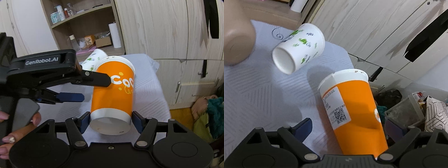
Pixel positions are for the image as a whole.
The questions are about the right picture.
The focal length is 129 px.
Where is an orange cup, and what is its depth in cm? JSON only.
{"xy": [355, 111], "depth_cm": 15.7}
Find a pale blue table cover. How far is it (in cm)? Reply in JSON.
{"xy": [243, 93], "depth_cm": 13.4}
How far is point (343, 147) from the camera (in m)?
0.15
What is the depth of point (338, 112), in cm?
16.2
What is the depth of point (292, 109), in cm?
17.4
